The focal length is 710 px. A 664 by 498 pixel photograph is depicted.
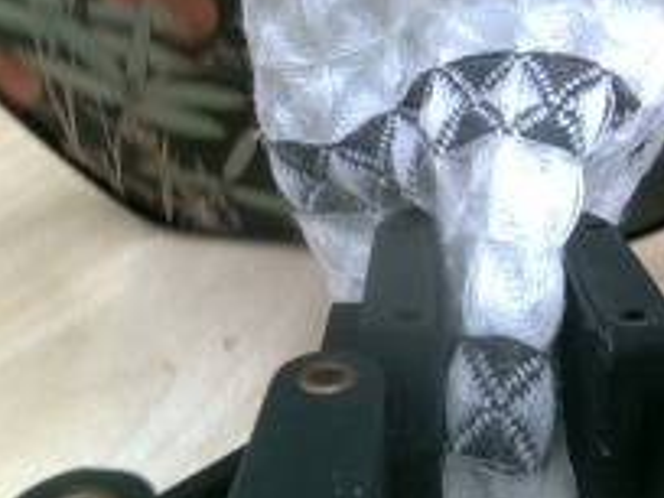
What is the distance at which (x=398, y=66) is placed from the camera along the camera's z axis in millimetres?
87

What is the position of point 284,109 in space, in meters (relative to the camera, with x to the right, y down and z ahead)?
(-0.006, -0.018, 0.092)

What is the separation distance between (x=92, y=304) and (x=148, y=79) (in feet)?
0.213

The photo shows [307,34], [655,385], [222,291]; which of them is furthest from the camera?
[222,291]

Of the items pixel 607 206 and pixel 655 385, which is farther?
pixel 607 206

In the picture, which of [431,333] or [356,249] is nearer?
[431,333]

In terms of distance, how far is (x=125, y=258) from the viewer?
186 millimetres

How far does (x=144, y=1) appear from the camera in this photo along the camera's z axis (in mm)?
126

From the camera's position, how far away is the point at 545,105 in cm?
7.8

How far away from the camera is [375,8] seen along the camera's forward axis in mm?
85

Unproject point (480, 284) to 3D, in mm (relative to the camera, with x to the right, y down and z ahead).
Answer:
(16, 4, 75)

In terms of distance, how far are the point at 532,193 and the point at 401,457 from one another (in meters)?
0.031

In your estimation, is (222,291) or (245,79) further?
(222,291)

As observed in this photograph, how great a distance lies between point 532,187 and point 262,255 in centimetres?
12.0

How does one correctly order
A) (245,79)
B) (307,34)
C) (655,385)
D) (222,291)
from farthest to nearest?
1. (222,291)
2. (245,79)
3. (307,34)
4. (655,385)

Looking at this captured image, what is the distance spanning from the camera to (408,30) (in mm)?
85

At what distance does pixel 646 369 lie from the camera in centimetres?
6.5

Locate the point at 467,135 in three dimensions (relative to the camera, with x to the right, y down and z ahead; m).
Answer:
(0.015, -0.013, 0.079)

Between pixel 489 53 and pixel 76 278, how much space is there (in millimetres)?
134

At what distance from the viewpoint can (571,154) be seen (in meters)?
0.078

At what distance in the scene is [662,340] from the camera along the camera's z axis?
0.064 meters
